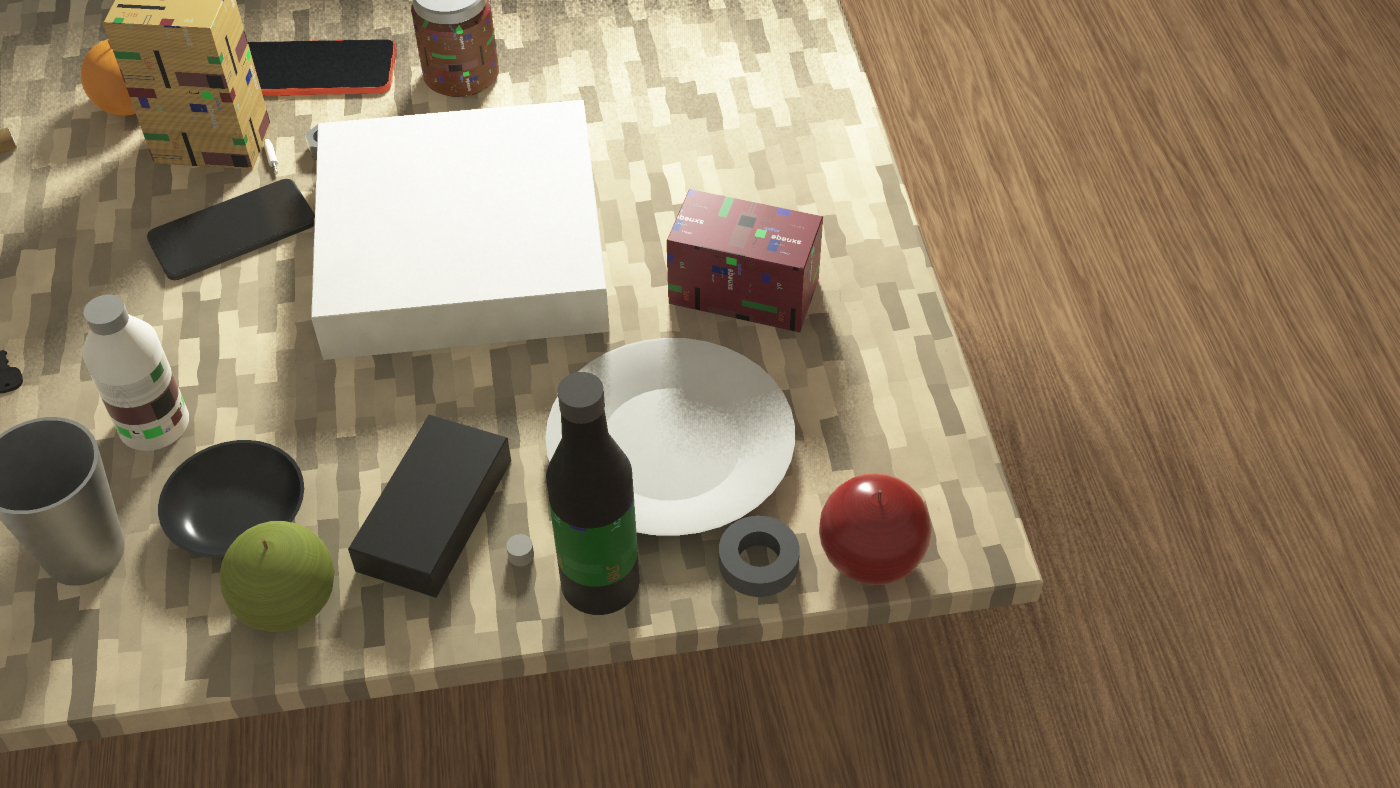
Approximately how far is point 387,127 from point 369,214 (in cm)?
11.2

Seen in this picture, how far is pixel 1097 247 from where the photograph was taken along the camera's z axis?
2.316 metres

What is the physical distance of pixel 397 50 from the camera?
5.351ft

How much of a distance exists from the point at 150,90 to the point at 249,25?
23.0 cm

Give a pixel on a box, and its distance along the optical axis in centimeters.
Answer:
(190, 80), 144.2 centimeters

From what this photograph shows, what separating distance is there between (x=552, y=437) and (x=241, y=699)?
1.017 ft

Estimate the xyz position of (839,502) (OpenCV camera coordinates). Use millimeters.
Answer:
(103, 80, 1193)

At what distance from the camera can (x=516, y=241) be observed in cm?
138.4

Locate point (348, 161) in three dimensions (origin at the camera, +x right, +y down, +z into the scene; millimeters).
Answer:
(-315, -208, 1448)

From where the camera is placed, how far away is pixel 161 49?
1.417 m

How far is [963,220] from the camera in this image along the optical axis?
92.61 inches

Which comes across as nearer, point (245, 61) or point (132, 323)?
point (132, 323)

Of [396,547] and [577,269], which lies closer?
[396,547]

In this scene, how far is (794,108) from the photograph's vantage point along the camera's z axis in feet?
5.154

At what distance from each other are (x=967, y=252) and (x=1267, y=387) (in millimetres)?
449

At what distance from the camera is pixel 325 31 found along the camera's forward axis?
1.651 metres

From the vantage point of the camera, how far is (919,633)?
1.919 metres

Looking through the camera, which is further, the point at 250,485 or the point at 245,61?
the point at 245,61
